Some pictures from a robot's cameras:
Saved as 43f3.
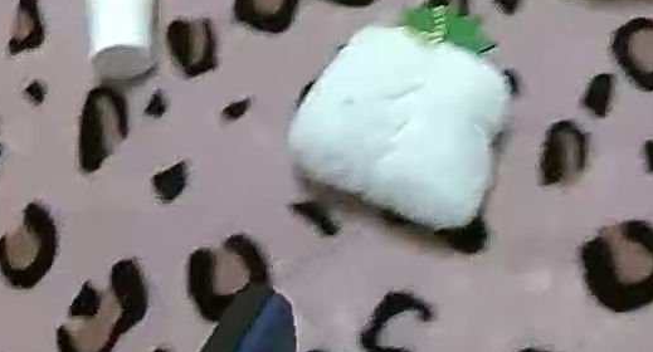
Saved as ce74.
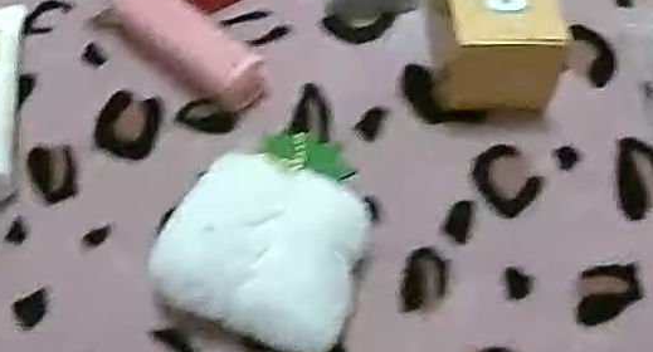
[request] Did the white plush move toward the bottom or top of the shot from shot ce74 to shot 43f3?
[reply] Top.
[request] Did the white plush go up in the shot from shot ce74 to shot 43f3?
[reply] Yes.
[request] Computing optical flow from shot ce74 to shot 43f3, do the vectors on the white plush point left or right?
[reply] Right.
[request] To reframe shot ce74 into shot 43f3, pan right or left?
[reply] Left.
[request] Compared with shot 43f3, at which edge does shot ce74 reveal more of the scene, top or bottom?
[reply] Top.
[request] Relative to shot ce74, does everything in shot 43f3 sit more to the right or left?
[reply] Right.
